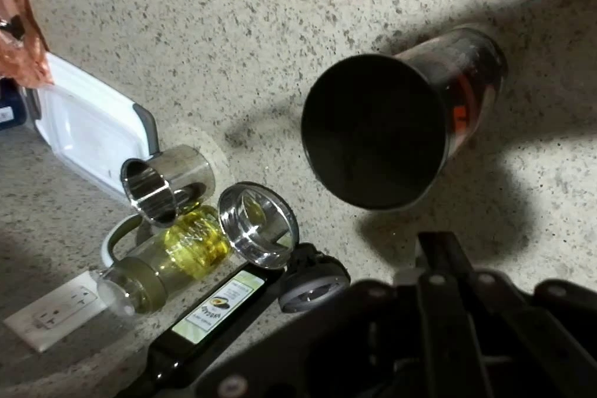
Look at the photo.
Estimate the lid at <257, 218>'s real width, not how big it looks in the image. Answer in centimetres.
12.8 cm.

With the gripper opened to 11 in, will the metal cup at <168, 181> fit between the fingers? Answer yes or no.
Yes.

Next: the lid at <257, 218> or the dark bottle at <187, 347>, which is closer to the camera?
The dark bottle.

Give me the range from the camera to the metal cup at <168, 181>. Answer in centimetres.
58.2 cm.

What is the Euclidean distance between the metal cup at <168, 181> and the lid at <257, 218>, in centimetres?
12.7 cm.

